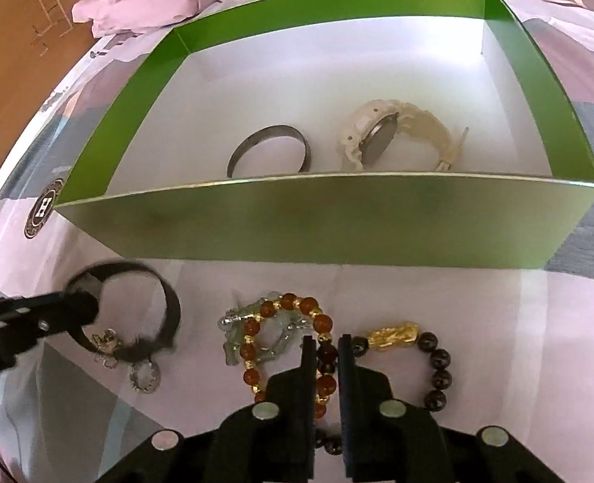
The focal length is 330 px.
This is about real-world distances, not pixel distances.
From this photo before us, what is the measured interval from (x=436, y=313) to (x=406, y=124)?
0.349ft

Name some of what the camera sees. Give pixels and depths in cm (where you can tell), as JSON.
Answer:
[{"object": "amber bead bracelet", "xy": [322, 323]}, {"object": "jade-coloured bracelet", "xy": [253, 331]}, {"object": "gold charm", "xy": [395, 336], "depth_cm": 13.6}]

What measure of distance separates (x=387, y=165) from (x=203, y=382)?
15.9 centimetres

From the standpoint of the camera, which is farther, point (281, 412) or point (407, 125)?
point (407, 125)

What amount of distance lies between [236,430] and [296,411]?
0.056 feet

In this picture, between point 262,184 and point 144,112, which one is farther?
point 144,112

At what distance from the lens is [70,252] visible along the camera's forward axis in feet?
0.755

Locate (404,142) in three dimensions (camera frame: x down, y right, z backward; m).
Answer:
(-0.062, 0.065, -0.191)

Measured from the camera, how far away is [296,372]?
93 mm

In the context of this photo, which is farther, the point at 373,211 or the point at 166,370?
the point at 166,370

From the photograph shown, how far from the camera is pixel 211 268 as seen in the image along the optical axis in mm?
189

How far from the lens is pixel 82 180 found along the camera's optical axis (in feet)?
0.598

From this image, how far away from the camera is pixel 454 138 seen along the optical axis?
182mm

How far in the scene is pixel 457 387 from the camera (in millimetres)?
121

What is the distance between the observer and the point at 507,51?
0.501ft

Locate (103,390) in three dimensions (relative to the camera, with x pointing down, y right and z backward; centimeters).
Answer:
(9.4, -12.9, -17.3)

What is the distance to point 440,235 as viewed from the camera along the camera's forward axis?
122 mm

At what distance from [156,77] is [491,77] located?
0.876 feet
